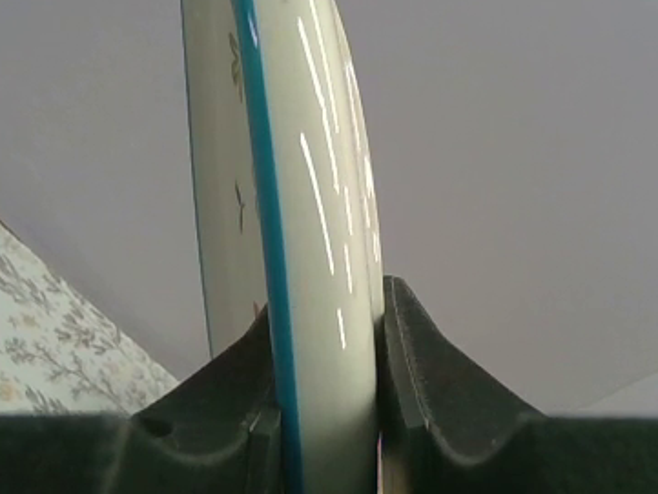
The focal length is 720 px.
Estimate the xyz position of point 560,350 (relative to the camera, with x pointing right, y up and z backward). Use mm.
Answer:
(252, -112, -780)

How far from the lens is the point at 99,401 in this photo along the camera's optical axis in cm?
61.4

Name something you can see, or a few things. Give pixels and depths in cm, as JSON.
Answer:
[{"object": "plate", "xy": [301, 117], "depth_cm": 8.6}]

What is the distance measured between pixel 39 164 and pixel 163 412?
601 mm

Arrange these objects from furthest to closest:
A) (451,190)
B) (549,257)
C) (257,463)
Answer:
1. (549,257)
2. (451,190)
3. (257,463)

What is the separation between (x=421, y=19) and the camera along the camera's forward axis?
1.919 feet

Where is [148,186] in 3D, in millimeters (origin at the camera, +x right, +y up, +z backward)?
(-162, 55, -646)

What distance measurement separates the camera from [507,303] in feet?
2.440

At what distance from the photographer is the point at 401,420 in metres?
0.078

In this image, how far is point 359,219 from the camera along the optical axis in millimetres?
91

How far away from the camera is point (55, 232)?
2.164 feet

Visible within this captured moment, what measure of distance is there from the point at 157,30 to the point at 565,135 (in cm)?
37.2

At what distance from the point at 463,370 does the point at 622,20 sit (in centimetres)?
59.1

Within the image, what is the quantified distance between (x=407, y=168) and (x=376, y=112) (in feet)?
0.209

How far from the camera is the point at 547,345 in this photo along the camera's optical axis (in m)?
0.776

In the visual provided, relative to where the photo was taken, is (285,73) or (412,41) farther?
(412,41)

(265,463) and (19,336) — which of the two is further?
(19,336)

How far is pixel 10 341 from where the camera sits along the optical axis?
0.562 meters
